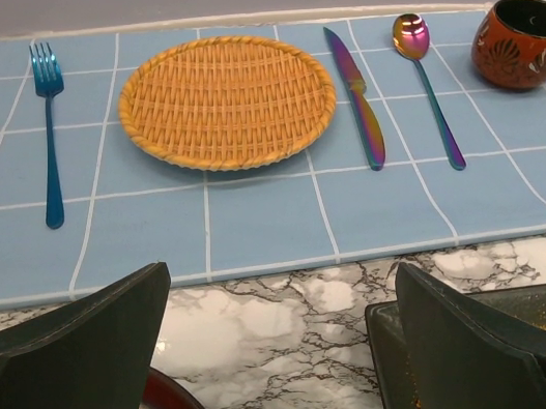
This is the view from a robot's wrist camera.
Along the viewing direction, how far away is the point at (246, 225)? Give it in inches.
roughly 11.1 inches
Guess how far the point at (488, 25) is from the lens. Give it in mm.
roughly 357 millimeters
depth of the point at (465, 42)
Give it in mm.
roughly 430 millimeters
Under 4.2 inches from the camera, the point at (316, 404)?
no
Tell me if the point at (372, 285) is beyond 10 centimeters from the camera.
yes
